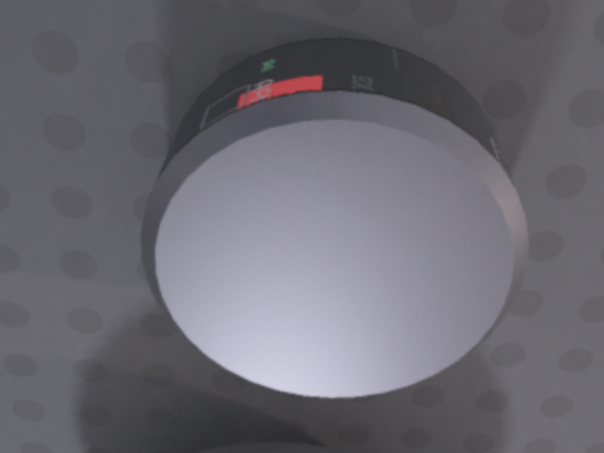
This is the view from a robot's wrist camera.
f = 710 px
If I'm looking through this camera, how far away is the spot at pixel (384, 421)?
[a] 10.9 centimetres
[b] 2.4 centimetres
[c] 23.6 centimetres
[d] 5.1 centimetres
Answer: c
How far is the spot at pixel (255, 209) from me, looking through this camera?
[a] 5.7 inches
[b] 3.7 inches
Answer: a
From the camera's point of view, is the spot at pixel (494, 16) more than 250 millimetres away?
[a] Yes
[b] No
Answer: b
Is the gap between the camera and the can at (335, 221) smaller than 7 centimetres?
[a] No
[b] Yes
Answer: a
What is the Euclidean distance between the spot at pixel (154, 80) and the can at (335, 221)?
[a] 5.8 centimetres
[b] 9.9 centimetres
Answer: a
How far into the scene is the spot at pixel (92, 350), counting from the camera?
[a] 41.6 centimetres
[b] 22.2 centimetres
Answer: b
